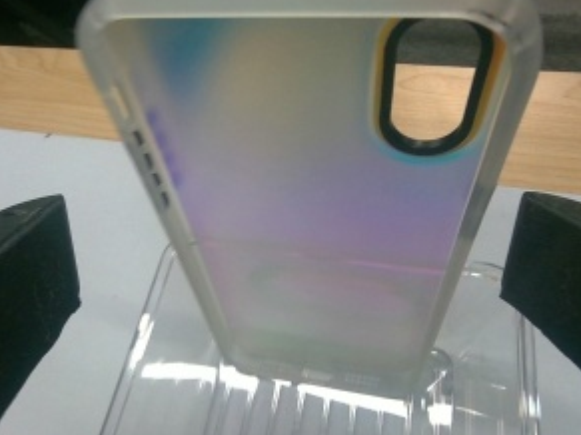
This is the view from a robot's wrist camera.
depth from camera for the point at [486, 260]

19.8 centimeters.

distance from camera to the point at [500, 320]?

17.8 centimeters.

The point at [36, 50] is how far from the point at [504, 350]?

39.4 centimeters.

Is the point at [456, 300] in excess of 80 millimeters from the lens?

Yes.

